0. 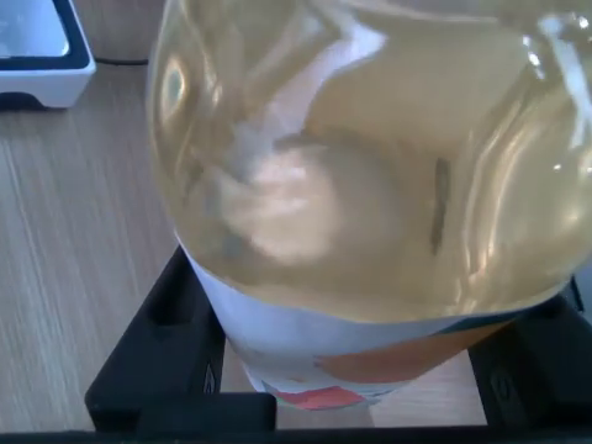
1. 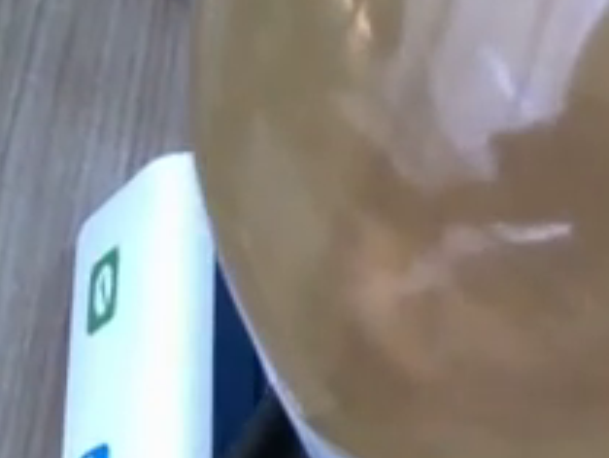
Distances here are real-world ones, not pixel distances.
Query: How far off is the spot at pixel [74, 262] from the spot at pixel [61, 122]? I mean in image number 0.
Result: 12.6 centimeters.
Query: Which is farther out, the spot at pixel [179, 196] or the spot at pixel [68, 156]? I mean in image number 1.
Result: The spot at pixel [68, 156].
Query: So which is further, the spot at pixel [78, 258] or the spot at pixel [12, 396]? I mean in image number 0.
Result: The spot at pixel [78, 258].
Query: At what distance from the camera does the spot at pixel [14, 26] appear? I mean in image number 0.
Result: 29.1 centimeters.
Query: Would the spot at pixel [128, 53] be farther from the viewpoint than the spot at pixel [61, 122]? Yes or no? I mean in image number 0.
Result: Yes.
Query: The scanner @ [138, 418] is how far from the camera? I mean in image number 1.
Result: 20.1 centimeters.
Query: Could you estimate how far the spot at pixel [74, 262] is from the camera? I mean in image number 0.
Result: 34.6 centimeters.
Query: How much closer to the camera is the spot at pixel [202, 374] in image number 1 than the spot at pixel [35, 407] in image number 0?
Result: 10.7 centimeters.
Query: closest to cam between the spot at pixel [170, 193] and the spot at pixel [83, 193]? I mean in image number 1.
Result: The spot at pixel [170, 193].
